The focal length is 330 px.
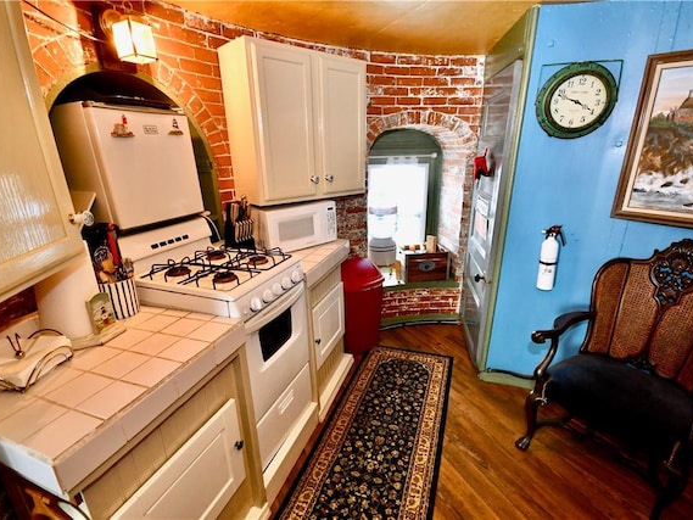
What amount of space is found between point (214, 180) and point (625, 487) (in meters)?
2.83

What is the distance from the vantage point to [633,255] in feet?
6.06

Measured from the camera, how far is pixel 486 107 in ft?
8.61

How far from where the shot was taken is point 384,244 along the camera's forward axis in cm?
351

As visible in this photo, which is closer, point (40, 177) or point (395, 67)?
point (40, 177)

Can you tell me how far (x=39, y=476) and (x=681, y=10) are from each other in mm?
2927

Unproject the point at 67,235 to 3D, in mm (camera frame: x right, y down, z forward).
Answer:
(-884, -78, 1091)

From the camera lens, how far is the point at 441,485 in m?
1.74

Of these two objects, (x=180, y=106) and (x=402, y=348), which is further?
(x=402, y=348)

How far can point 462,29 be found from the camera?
7.00 feet

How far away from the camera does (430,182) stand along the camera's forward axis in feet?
11.2

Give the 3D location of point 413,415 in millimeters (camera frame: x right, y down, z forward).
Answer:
(448, 1032, 2193)

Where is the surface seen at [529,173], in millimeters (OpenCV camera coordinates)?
(1134, -535, 2026)

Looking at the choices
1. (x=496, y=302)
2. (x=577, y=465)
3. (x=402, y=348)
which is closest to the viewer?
(x=577, y=465)

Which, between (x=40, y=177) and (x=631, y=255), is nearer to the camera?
(x=40, y=177)

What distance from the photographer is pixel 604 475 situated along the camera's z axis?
174cm

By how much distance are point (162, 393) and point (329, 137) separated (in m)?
1.81

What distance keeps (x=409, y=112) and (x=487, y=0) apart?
1064mm

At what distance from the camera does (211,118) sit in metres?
2.03

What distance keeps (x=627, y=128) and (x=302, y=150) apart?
1836 millimetres

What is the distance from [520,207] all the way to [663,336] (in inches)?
39.4

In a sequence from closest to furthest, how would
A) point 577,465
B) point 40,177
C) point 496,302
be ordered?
point 40,177, point 577,465, point 496,302

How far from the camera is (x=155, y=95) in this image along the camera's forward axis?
1.89 meters
